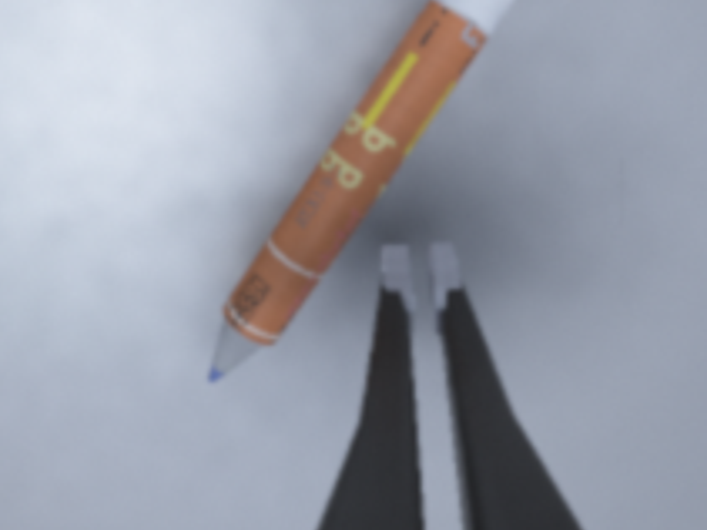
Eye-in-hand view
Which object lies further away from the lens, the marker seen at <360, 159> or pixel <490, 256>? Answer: pixel <490, 256>
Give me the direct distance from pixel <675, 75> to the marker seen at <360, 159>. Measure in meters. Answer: 0.09 m
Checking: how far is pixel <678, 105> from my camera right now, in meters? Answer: 0.16 m
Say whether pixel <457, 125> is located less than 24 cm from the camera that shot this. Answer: yes
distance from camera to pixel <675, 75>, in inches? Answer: 6 in
